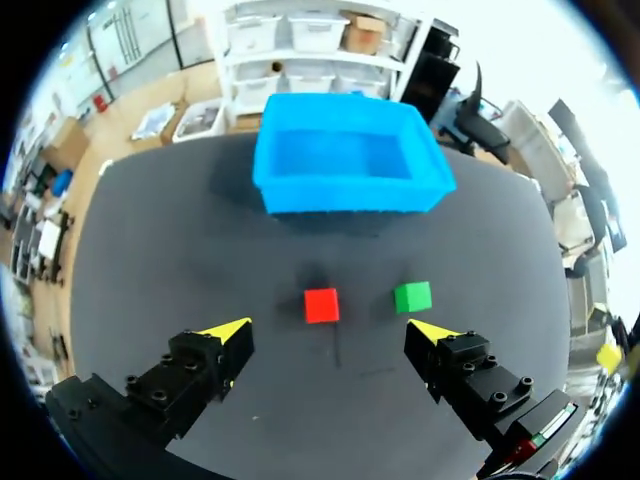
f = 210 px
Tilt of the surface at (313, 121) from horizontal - 85°
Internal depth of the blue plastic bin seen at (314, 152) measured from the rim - 68 mm
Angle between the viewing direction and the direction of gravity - 22°
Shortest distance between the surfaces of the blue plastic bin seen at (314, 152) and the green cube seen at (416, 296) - 94 mm
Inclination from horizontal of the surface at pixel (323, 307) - 1°
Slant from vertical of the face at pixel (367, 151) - 88°
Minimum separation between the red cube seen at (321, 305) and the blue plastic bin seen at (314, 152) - 92 mm
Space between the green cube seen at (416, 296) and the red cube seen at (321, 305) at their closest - 72 mm
